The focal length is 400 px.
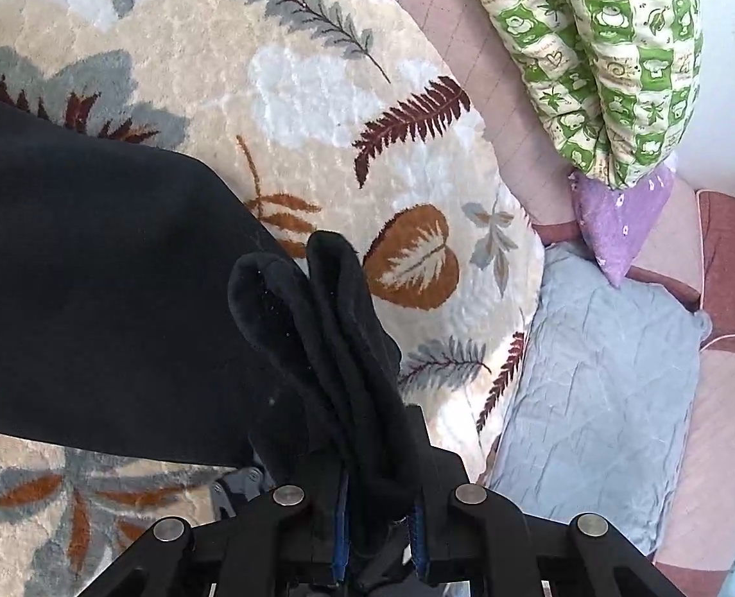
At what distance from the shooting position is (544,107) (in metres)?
0.382

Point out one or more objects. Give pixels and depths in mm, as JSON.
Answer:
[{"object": "black pants", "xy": [51, 290], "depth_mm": 127}, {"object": "grey pillow", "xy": [597, 393], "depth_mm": 584}, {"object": "leaf-patterned blanket", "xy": [244, 40], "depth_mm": 228}, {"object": "purple pillow", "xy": [622, 213], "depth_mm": 573}, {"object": "green patterned bolster", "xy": [597, 20], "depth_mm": 220}]

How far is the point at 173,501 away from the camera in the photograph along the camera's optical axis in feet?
0.683

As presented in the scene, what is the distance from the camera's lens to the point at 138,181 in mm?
157

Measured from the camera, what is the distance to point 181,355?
169 mm

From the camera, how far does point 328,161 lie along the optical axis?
0.990ft

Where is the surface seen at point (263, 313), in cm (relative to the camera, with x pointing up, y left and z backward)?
(-0.4, 2.7, -9.9)

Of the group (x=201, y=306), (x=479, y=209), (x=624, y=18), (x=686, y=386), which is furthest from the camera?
(x=686, y=386)

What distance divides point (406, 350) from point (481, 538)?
0.342 metres

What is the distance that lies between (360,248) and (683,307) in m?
0.697

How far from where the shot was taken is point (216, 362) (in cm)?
18.2

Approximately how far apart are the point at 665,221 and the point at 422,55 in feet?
2.175

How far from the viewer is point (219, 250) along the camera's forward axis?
0.609 feet

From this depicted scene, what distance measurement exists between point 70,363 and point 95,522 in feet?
0.381

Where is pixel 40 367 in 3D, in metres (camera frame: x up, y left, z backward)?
(-0.027, 0.140, -0.125)

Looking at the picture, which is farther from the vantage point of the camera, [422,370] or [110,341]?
[422,370]

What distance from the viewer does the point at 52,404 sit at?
13.1 centimetres

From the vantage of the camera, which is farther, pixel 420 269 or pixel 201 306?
pixel 420 269
